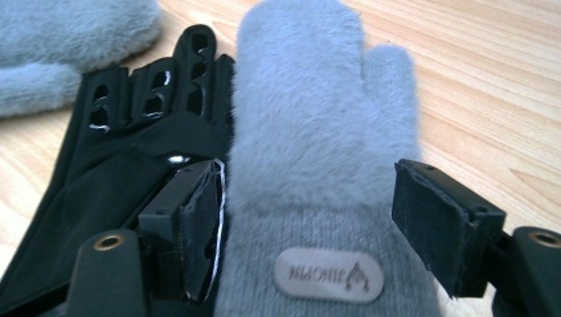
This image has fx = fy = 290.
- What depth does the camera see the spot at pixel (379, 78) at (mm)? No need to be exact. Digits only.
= 166
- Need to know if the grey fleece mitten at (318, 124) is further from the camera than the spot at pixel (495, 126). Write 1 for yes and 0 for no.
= 0
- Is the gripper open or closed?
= Open
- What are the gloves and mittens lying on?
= A light wood-grain surface
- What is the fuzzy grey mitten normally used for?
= It is worn on the hand to keep it warm.
